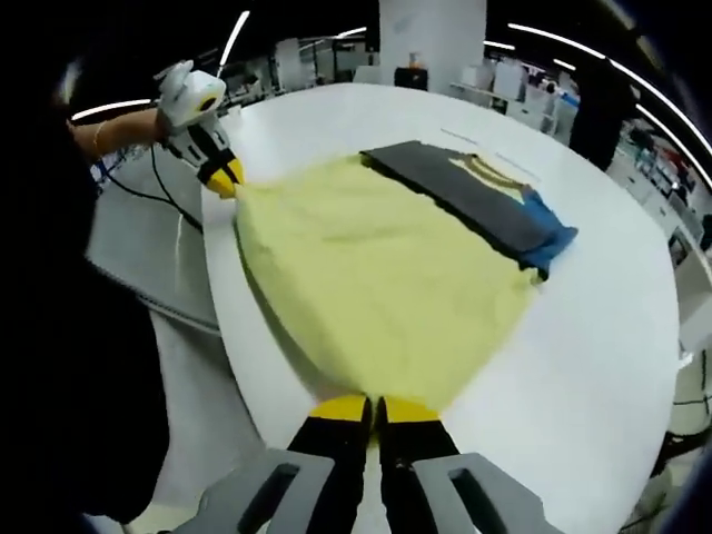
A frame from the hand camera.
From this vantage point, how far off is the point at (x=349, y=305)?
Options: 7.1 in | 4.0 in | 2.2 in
7.1 in
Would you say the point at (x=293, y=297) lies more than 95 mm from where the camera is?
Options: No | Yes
Yes
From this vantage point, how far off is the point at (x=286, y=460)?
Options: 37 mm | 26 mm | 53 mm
53 mm
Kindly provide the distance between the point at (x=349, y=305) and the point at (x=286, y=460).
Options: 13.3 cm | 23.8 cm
13.3 cm
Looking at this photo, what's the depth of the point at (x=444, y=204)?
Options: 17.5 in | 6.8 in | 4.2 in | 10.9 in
10.9 in
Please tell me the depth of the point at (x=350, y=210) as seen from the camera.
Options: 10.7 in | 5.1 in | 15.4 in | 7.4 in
10.7 in
